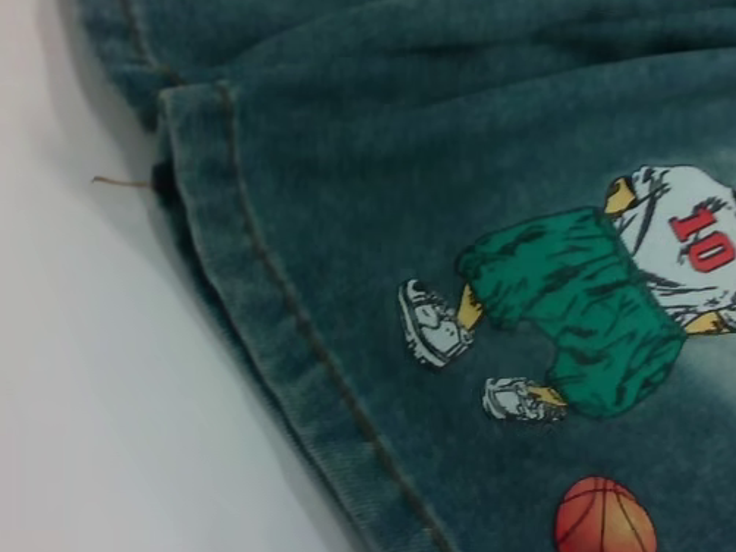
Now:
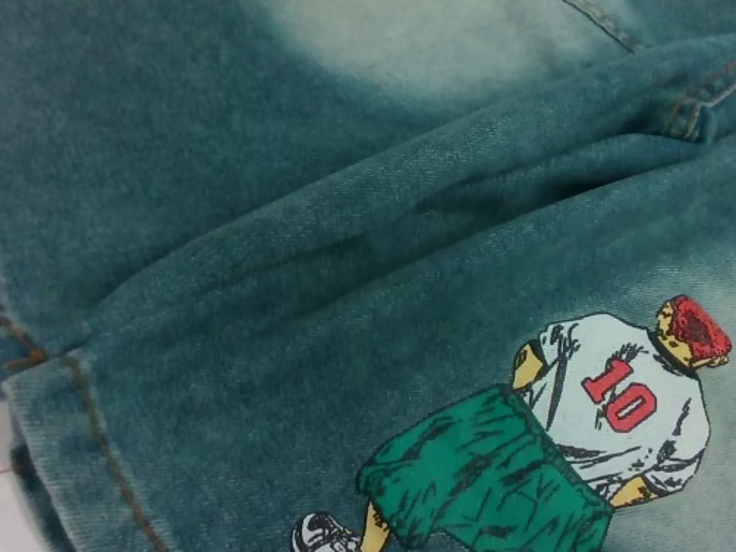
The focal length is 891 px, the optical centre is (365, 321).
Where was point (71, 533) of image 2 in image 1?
[199, 247]
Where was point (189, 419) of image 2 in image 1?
[311, 174]
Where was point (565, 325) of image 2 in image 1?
[657, 169]
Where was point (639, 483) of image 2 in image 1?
[713, 318]
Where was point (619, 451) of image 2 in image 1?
[697, 287]
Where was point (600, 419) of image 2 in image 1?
[682, 256]
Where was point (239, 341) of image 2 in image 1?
[361, 116]
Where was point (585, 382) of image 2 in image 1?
[672, 221]
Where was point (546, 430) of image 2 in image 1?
[631, 256]
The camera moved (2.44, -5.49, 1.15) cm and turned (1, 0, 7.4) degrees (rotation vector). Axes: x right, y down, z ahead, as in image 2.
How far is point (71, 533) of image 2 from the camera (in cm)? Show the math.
Match in image 1: (199, 247)
Lens distortion: small
With the camera's turn undone = (199, 247) rotated by (-1, 0, -7.4) degrees = (192, 285)
Shift in y = 285 − 533 = -248 px
Pixels from centre = 285 − 321 = -36 px
Depth = (focal length × move down − pixels from centre × move ahead) / shift = (891 × (-5.49) − (-36) × 1.15) / (-248) = (-4891.59 − (-41.4)) / (-248) = -4850.19 / (-248) = 19.6 cm
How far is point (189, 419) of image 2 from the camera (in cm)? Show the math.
Match in image 1: (311, 174)
Lens distortion: small
With the camera's turn undone = (311, 174) rotated by (-1, 0, -7.4) degrees = (294, 198)
Shift in y = 198 − 419 = -221 px
Pixels from centre = 198 − 321 = -123 px
Depth = (focal length × move down − pixels from centre × move ahead) / shift = (891 × (-5.49) − (-123) × 1.15) / (-221) = (-4891.59 − (-141.45)) / (-221) = -4750.14 / (-221) = 21.5 cm
